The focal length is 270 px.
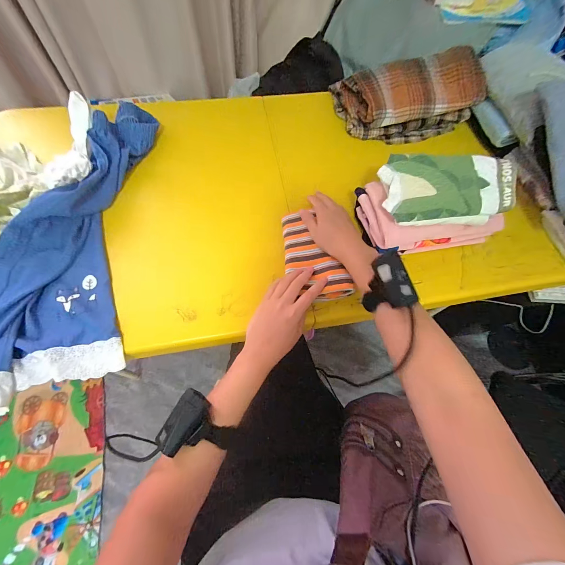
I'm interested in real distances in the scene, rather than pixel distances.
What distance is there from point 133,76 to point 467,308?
152.8 centimetres

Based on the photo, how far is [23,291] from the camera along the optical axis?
39.0 cm

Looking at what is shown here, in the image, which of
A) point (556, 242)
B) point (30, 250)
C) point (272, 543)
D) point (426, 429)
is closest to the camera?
point (426, 429)

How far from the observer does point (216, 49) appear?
0.942 meters

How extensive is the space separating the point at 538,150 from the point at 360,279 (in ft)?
1.463

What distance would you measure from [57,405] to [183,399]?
99.8cm

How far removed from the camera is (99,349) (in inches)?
14.70

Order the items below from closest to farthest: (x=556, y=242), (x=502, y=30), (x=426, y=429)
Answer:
1. (x=426, y=429)
2. (x=556, y=242)
3. (x=502, y=30)

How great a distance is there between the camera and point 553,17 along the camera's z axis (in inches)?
27.48

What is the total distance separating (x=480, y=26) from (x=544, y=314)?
0.780 meters

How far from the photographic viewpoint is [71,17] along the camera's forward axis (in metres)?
0.797

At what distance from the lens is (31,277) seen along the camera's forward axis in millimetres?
398

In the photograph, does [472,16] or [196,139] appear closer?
[196,139]

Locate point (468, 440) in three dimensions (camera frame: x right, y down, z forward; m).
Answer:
(0.175, 0.149, 0.250)

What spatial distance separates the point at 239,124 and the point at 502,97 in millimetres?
554

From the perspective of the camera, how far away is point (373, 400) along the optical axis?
0.461 m

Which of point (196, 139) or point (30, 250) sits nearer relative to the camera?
point (30, 250)

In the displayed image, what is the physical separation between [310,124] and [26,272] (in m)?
0.623

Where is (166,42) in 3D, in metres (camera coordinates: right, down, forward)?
(-0.407, -0.843, 0.930)

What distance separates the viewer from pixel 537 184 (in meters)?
0.515

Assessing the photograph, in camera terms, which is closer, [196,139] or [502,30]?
[196,139]

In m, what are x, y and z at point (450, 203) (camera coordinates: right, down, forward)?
(0.253, -0.119, 0.399)

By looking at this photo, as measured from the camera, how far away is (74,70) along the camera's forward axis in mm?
875
